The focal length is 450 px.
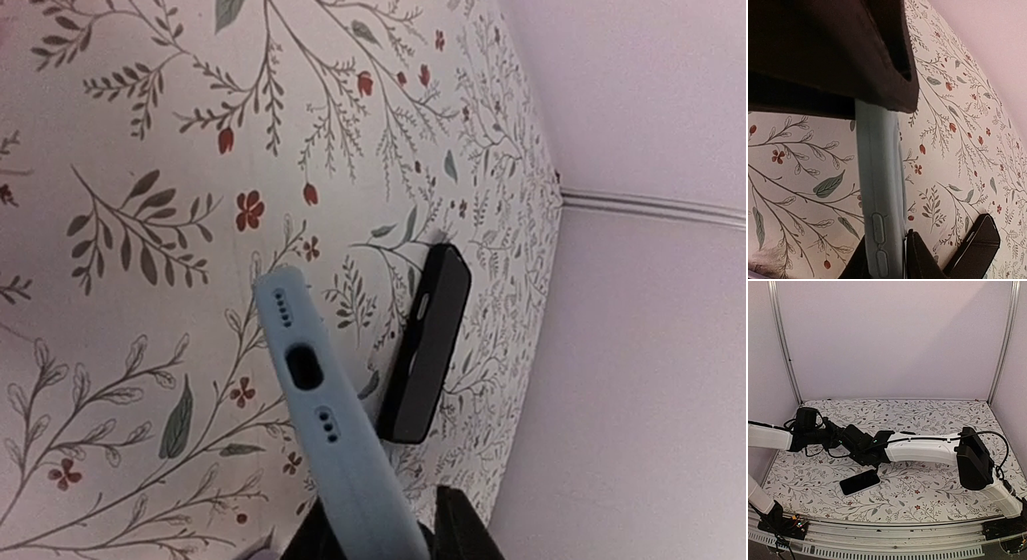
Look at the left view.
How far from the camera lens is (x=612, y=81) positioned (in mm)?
484

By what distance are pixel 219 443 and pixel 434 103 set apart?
25.6cm

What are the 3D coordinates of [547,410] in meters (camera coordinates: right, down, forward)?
(0.325, 0.243, 0.781)

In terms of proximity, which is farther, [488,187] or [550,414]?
[550,414]

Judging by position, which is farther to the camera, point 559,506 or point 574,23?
point 559,506

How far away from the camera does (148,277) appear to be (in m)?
0.145

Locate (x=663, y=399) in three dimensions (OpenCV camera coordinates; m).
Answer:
(0.523, 0.217, 0.685)

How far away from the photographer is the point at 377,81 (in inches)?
9.59

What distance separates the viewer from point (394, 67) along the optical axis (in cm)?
25.5

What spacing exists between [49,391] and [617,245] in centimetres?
89.8

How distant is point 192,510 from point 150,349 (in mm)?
78

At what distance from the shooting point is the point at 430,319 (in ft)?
1.060

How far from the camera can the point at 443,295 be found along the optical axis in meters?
0.338

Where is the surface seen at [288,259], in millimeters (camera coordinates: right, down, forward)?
(-39, -9, 206)

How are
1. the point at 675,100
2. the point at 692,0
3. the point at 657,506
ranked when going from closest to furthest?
1. the point at 692,0
2. the point at 675,100
3. the point at 657,506

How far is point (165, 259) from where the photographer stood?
0.150 metres

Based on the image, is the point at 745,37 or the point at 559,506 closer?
the point at 745,37

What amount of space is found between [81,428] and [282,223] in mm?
120

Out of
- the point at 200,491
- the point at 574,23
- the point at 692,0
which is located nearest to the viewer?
the point at 200,491

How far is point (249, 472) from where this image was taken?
7.89 inches

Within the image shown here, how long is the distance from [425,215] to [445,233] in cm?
4.0

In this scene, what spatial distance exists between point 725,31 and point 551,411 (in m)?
0.680

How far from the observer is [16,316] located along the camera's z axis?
4.15 inches
